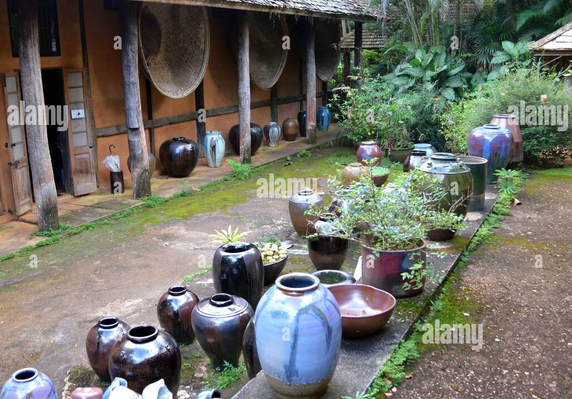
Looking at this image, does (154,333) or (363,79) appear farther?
(363,79)

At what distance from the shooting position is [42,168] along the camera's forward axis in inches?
297

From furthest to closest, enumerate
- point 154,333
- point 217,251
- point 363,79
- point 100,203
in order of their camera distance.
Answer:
point 363,79 → point 100,203 → point 217,251 → point 154,333

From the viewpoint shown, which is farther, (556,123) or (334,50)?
(334,50)

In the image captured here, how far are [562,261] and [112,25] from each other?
753 cm

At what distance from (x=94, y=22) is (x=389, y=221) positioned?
21.6 feet

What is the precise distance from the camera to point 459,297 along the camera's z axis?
5293mm

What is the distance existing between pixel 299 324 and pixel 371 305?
1.33 meters

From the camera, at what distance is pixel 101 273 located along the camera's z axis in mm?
6375

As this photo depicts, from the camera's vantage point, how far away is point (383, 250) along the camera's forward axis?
15.7ft

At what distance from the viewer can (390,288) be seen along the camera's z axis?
484 centimetres

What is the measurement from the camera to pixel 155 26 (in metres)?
10.4

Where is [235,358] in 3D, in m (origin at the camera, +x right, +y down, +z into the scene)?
(-0.36, 1.14, 4.27)

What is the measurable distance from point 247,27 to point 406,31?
750 cm

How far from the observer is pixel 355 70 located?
1634 cm

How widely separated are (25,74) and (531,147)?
7991 millimetres

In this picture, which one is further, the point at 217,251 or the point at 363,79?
the point at 363,79

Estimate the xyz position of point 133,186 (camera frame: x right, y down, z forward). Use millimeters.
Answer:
(-2355, -203, 9340)

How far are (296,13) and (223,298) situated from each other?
8.54 m

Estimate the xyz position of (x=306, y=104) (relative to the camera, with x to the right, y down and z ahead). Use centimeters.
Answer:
(51, -234, 1492)

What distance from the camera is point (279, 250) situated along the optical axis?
19.3 ft

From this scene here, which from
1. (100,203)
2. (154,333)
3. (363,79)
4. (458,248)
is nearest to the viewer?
(154,333)

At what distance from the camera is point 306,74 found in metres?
16.2
